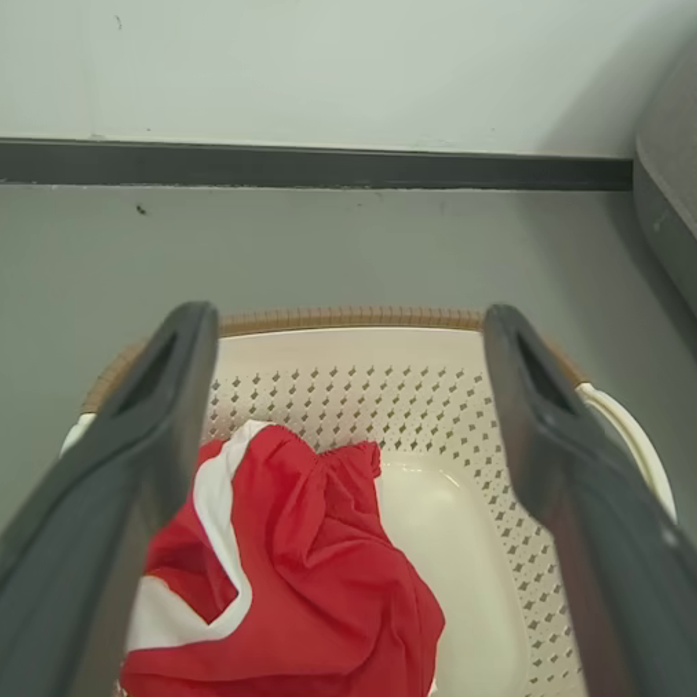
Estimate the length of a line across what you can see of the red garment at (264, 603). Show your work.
True size ≈ 16.6 cm
Endpoints: (160, 584), (437, 637)
Size in pixels = √((437 - 160)² + (637 - 584)²) = 282 px
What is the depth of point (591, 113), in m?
0.684
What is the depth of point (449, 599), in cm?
44.0
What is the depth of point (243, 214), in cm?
63.2
